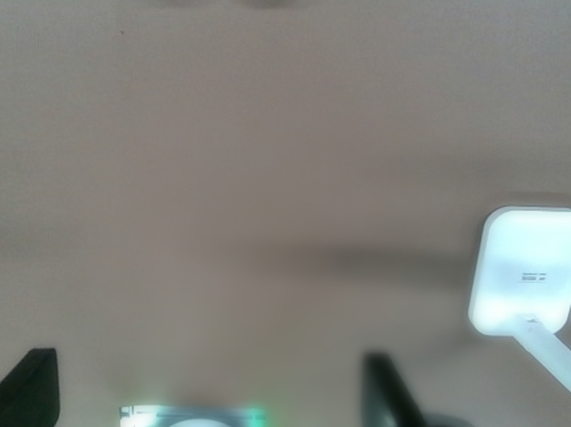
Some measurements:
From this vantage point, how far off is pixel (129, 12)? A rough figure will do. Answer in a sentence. Its depth is about 52 centimetres.
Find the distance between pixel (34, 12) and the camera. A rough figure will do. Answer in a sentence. It's 51 centimetres away.
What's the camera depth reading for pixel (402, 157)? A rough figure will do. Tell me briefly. Depth: 59 centimetres.
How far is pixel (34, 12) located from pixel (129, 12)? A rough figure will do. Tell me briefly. Around 10 centimetres, point to point.
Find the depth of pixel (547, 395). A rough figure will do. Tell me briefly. Somewhere near 72 centimetres.
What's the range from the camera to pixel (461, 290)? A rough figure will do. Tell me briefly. 66 centimetres or so.
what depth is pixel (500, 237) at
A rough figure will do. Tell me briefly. 61 centimetres.
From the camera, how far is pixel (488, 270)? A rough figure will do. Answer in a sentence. I'd say 62 centimetres.
